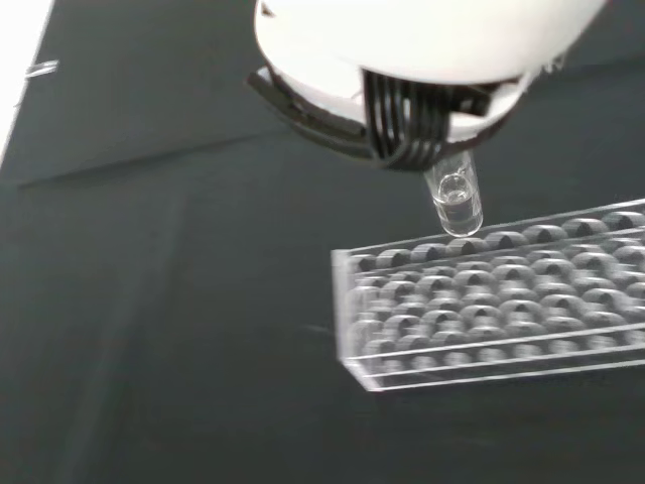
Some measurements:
The distance from the camera to the rack at (494,304) is 45.3 centimetres.
Relative to the camera, point (375,289) sits at a depth of 48.4 centimetres.
Measured from the camera, point (287,412) is 46.8 centimetres away.
The distance from the rack at (494,304) to point (375,289) is 9.0 centimetres.
The depth at point (197,219) is 59.2 centimetres.
